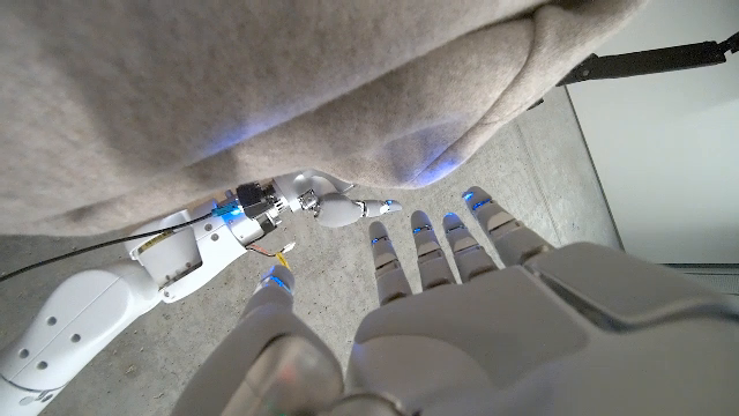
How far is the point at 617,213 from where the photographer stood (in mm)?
1831

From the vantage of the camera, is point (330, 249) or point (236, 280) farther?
point (330, 249)

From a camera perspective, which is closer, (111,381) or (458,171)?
(111,381)

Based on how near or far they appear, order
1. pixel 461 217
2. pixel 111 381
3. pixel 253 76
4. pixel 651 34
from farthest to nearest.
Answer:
pixel 651 34 > pixel 461 217 > pixel 111 381 > pixel 253 76

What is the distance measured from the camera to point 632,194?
173.4cm

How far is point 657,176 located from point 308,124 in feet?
7.774

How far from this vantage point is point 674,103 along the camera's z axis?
1.459 m

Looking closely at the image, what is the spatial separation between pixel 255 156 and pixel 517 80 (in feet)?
0.461

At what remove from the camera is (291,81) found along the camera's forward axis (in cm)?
8.7

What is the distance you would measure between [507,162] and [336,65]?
1517 millimetres

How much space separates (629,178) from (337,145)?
2.375m

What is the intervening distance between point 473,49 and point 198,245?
30.2 centimetres

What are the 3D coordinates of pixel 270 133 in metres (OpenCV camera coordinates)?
(-0.046, -0.037, 0.118)

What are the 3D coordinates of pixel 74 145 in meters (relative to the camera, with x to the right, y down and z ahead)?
(-0.098, -0.023, 0.085)

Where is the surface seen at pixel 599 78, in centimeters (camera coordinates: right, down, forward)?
(56.9, -32.5, 63.5)

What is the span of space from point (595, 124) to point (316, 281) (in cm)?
211.8

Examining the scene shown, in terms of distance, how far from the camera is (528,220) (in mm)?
1388

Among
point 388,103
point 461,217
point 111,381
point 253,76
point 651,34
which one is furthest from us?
point 651,34

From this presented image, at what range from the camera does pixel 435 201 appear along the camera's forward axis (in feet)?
3.593

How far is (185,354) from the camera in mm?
633

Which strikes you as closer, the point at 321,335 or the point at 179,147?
the point at 179,147

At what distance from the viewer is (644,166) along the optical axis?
1641 millimetres

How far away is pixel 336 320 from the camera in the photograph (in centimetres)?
81.6
